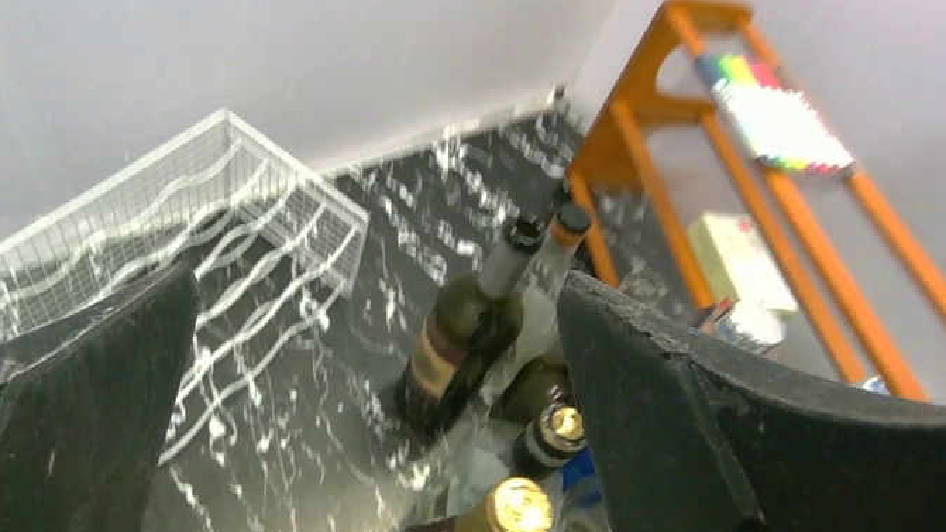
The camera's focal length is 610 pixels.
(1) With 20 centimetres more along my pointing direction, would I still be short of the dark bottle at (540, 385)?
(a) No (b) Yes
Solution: a
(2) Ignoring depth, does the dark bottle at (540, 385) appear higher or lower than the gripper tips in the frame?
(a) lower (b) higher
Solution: a
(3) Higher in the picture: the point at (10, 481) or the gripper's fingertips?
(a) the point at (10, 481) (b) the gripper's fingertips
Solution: b
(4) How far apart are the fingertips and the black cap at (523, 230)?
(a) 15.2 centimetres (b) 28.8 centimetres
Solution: b
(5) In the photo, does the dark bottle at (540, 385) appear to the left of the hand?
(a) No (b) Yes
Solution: a
